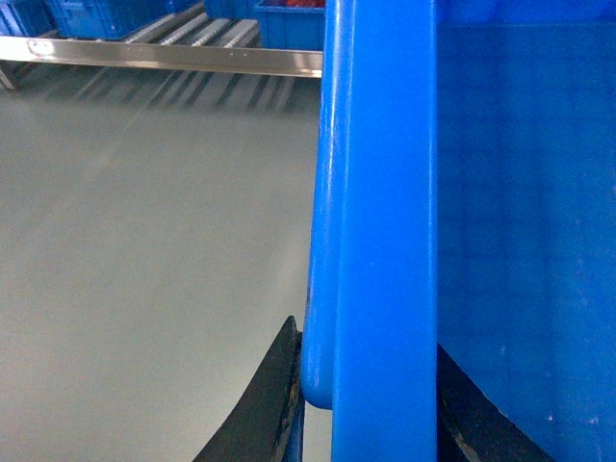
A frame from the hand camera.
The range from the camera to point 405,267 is 6.4 centimeters.
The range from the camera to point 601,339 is 19.8 centimeters.
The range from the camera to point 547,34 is 24.3 centimeters.
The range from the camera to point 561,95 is 23.2 centimeters.
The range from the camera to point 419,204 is 6.5 centimeters.
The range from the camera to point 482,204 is 21.9 centimeters.
